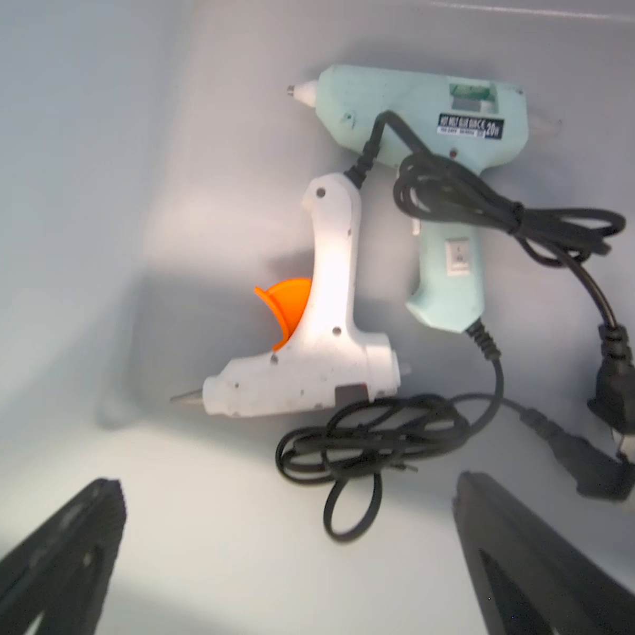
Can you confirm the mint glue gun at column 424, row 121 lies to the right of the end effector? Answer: yes
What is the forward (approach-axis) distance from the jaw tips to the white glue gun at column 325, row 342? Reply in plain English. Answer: The white glue gun at column 325, row 342: 0.091m.
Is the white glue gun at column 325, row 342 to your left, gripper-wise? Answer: no
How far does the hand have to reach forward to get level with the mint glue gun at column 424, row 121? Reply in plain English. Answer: 0.116m or so.
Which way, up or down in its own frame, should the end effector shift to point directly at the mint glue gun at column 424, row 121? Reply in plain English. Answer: The gripper should go up.
